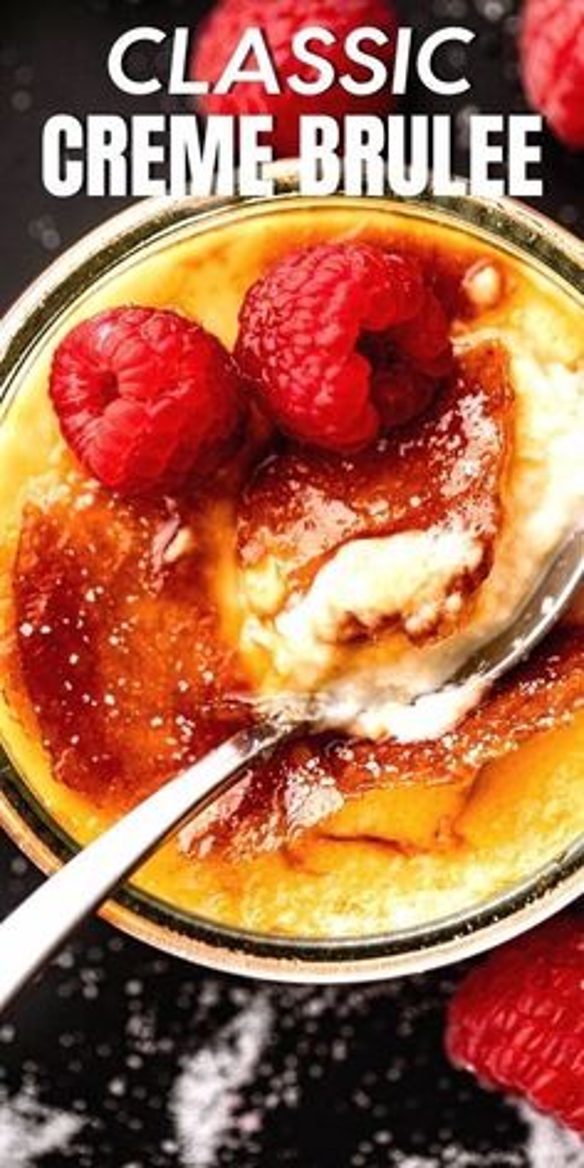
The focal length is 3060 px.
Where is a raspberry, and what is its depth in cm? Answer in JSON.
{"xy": [342, 342], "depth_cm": 31.5}
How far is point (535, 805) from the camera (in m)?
0.335
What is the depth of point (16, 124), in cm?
36.9
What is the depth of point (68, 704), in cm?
33.3
